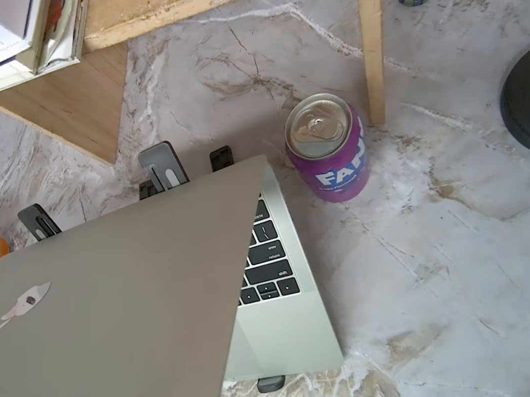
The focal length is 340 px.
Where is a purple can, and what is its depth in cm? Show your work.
Location: (323, 125)
Endpoints: (288, 155), (363, 141)
Size in pixels = sqrt((363 - 288)^2 + (155 - 141)^2) = 76 px
Actual size ≈ 6.1 cm
Distance from the camera = focal length * actual size / size in pixels = 340 * 6.1 / 76 = 27.3 cm
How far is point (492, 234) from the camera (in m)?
0.31
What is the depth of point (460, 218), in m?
0.32
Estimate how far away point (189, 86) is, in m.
0.49
